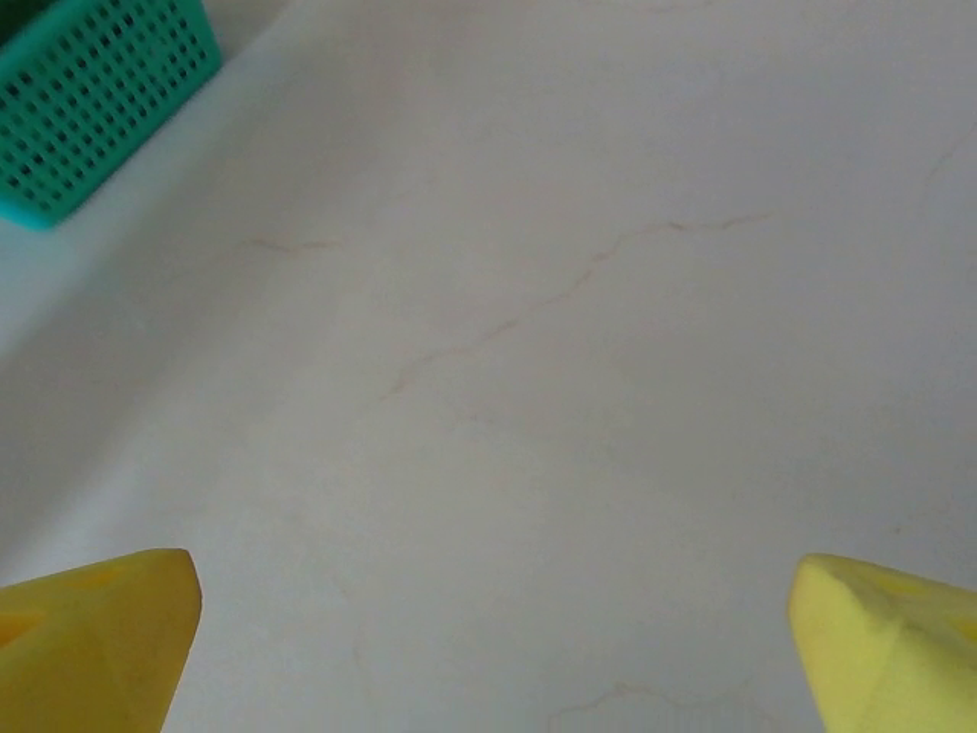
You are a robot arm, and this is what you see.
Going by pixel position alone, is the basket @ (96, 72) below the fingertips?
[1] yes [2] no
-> 2
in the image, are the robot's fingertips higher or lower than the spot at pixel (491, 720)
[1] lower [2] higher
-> 2
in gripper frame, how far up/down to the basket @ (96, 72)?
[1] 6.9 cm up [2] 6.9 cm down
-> 1
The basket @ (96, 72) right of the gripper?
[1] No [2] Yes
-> 1
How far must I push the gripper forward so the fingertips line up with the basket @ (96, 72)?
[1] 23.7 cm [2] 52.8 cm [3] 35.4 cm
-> 3
